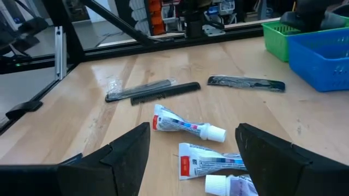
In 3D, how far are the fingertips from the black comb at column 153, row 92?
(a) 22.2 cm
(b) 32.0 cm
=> a
